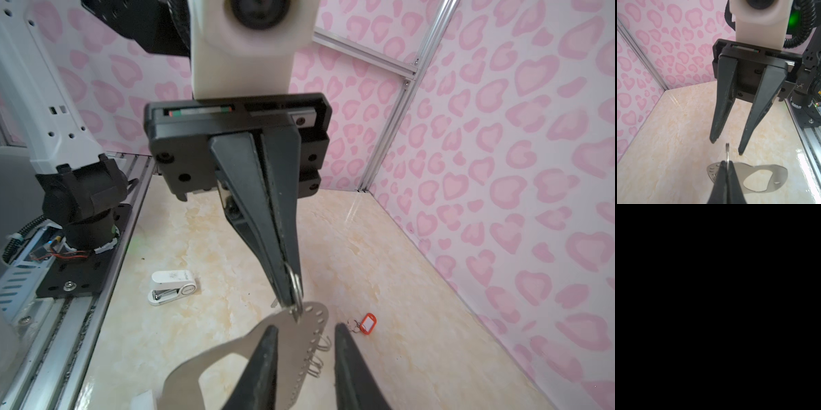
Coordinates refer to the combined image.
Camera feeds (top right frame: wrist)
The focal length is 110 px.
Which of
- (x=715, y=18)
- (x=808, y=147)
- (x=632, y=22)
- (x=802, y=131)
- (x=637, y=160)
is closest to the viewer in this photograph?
(x=808, y=147)

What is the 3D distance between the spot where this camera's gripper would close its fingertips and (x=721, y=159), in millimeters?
310

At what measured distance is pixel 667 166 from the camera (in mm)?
421

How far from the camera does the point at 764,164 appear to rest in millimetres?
327

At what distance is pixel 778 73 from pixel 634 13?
0.771 metres

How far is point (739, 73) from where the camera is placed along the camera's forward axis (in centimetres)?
13.2

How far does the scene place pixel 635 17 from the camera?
596 millimetres

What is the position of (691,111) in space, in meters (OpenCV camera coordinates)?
(-0.136, 0.044, 0.588)

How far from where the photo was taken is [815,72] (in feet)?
0.987

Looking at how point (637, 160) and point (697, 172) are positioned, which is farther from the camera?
point (637, 160)

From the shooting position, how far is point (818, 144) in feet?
1.039

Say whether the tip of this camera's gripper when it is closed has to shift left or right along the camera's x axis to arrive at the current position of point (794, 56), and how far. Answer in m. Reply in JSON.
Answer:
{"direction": "right", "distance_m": 0.072}

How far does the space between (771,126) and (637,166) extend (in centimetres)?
52.6

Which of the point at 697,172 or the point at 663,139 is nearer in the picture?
the point at 697,172

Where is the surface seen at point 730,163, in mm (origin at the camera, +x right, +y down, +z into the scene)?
(9, 44, 88)

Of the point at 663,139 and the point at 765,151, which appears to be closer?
the point at 765,151

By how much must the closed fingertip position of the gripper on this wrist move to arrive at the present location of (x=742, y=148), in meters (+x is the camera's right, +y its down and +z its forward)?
(0.015, -0.014, 0.002)

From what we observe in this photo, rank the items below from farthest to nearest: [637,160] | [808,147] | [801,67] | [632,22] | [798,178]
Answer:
[632,22] > [637,160] > [808,147] > [798,178] > [801,67]

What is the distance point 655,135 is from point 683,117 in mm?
142

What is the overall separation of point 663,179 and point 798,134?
46.6 cm

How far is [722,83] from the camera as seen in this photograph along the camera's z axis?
0.113 metres

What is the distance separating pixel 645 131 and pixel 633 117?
110 millimetres

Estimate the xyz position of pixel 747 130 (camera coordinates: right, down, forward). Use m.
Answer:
(0.025, 0.023, 0.097)

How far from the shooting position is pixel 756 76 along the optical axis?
12.5 cm

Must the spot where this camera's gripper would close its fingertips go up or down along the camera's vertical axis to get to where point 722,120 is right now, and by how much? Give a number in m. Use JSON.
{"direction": "up", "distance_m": 0.032}

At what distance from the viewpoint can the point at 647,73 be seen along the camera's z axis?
74.5cm

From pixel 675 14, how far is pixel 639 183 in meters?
0.687
